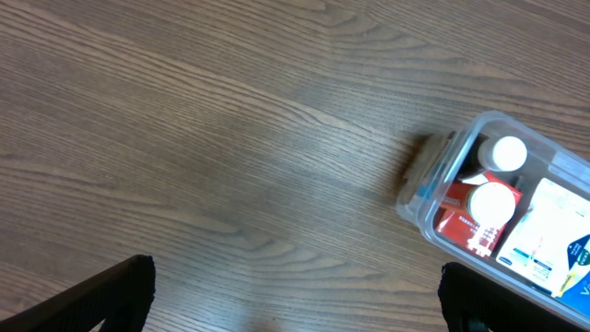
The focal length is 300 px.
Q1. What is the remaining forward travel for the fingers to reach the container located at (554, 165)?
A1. ~0.207 meters

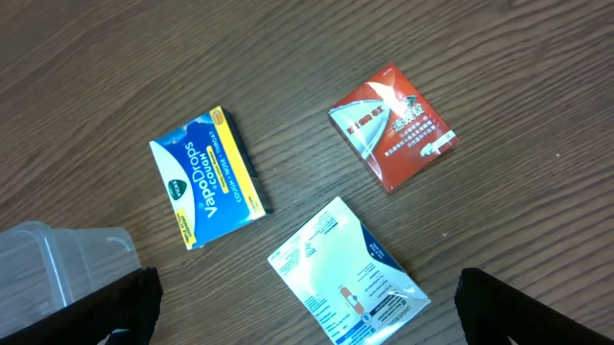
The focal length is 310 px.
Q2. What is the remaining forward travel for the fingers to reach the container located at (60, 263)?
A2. ~0.106 meters

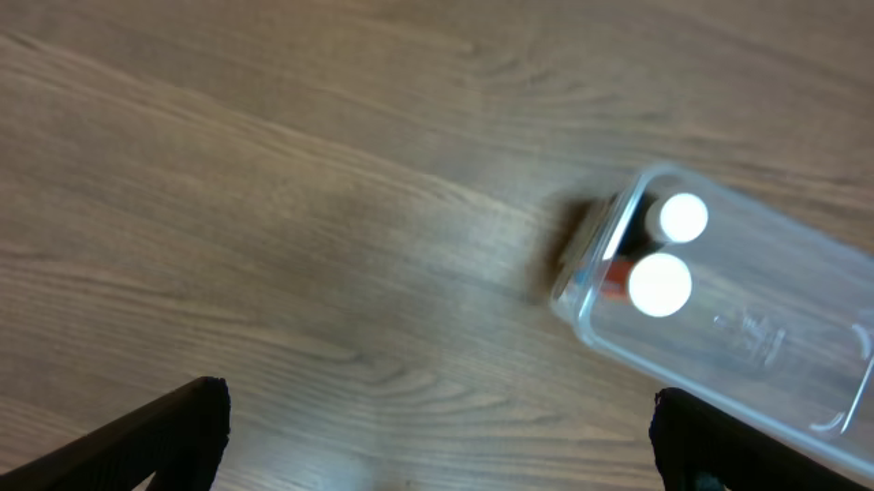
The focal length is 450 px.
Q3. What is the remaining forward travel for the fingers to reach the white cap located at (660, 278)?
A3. ~0.153 meters

